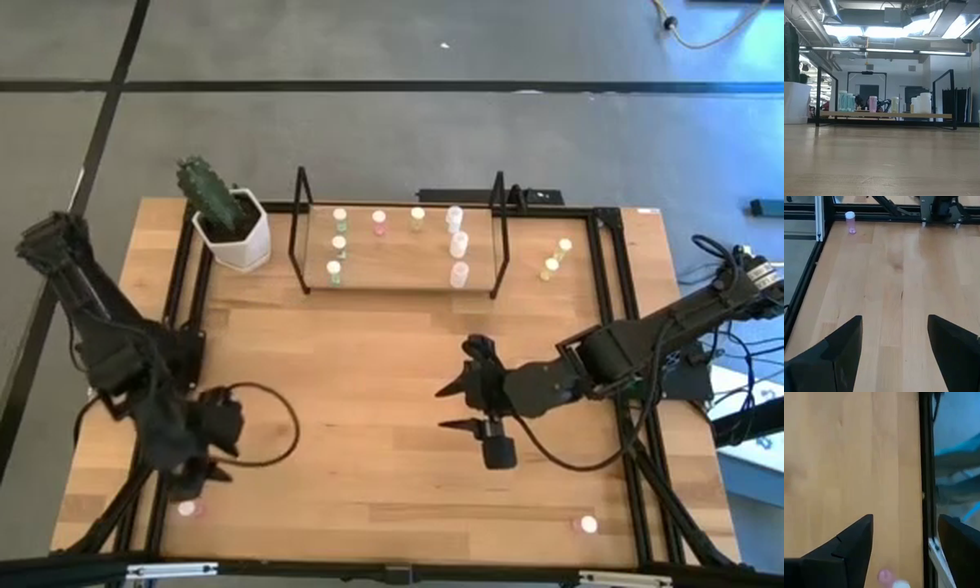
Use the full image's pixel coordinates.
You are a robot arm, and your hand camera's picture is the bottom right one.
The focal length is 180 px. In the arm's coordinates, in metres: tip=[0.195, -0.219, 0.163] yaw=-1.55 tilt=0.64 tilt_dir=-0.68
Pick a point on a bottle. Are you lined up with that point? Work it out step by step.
Bottle: pixel (888, 579)
Going straight down, the gripper lands at: (846, 517)
Error right in the picture ~ 0.071 m
Error up in the picture ~ -0.099 m
Picture right, in the arm's axes = (cos(yaw), sin(yaw)) = (cos(-1.55), sin(-1.55)) = (0.021, -1.000)
Picture up, in the arm's axes = (-sin(yaw), cos(yaw)) = (1.000, 0.021)
Move = error right * picture right + error up * picture up = 0.071 * (0.021, -1.000) + (-0.099) * (1.000, 0.021) = (-0.098, -0.073) m
Target = tip + move = (0.195, -0.219) + (-0.098, -0.073) = (0.097, -0.292) m
Length of the move = sqrt((-0.098)**2 + (-0.073)**2) = 0.122 m
Lined up (within 0.02 m)? 0.122 >= 0.02, so no
